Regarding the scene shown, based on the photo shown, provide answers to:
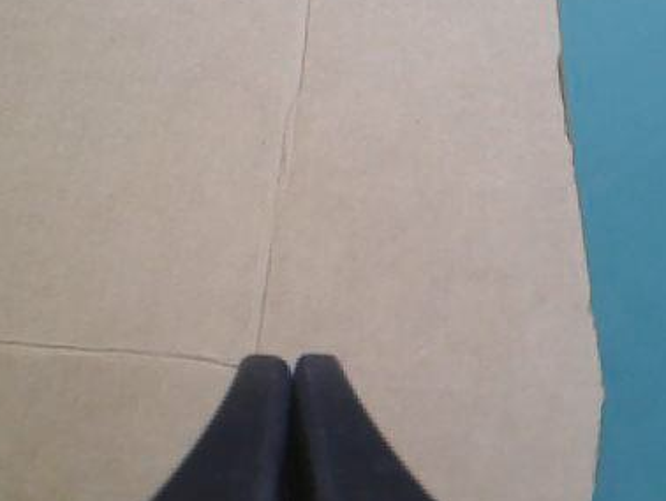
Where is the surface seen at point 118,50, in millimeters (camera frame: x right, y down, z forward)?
(-76, -71, 301)

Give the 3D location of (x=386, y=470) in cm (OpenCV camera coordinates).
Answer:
(0.5, 2.2, 9.1)

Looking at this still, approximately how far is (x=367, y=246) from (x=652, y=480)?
9.9 centimetres

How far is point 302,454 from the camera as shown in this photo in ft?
0.318

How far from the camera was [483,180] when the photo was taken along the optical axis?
0.927 ft

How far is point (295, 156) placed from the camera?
28.2 centimetres

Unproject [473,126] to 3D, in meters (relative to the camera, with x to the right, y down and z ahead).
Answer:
(0.047, -0.042, 0.294)

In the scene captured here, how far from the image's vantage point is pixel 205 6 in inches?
12.39

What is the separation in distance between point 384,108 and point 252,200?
0.058 metres

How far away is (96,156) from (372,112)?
0.307ft

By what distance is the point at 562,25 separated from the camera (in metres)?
0.325

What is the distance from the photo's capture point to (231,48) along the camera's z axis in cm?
30.5

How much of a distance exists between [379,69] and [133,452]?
154 mm

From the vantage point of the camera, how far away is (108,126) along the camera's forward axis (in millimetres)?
284

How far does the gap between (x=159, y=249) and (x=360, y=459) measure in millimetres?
180

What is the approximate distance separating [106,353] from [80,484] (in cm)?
3.6

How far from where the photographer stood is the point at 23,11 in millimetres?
308

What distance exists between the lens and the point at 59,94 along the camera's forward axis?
29.0 centimetres
